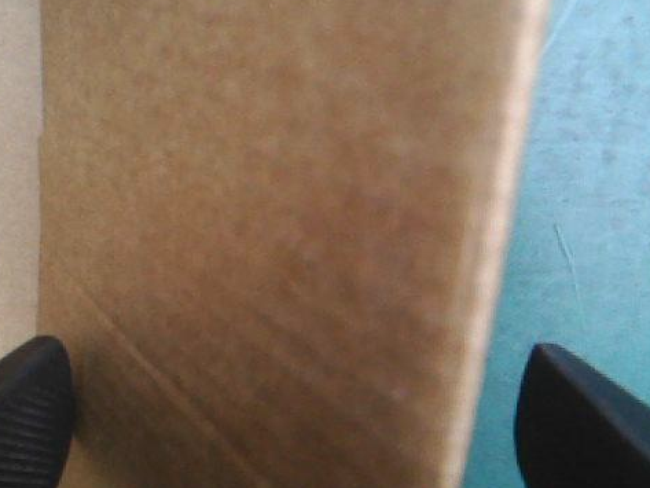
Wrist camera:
1. Depth of pixel (21, 297) from the viewer (cm)?
16.5
2. Quick one: depth of pixel (165, 212) (cm)?
9.4
3. Checking: how far is pixel (125, 395) from my camera right now (cm)?
11.1
4. Does pixel (4, 458) or pixel (643, 224) sit farther from the camera?
pixel (643, 224)
5. Please tell me the depth of pixel (625, 367) as seen from the camera. Give it in cm.
17.1
6. What's the range from the camera to pixel (581, 468) (cm)?
10.3
7. How far would I have to move to get from pixel (125, 395) to pixel (643, 224) in a straight line (cm)?
12.1
8. What distance is there between pixel (581, 468) and pixel (21, 297) (cm)?
13.0
